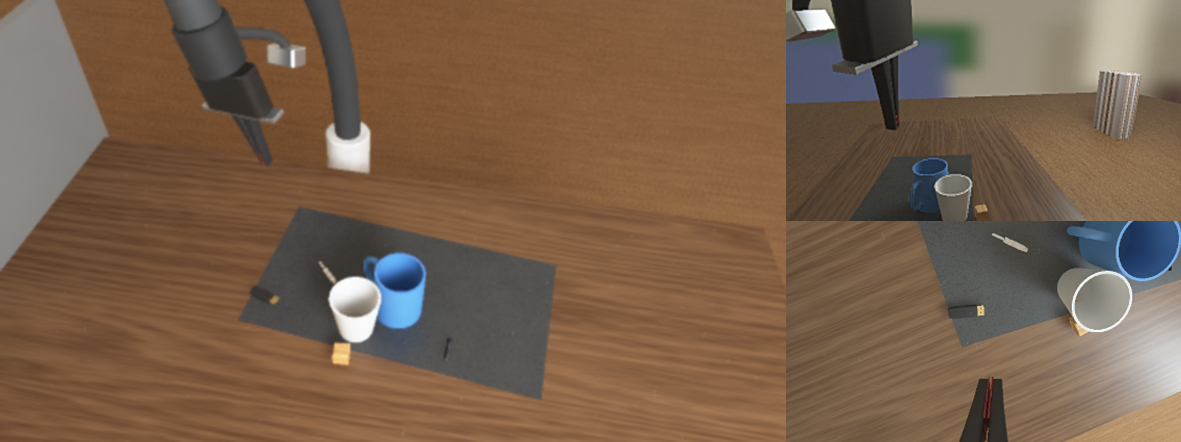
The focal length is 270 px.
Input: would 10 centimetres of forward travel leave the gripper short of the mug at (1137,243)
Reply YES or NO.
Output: YES
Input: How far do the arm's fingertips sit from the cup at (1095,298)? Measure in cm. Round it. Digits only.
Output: 29
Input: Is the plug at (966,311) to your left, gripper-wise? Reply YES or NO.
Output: YES
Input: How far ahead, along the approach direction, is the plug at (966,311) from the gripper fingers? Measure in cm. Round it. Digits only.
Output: 23
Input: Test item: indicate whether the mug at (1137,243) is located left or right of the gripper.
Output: right
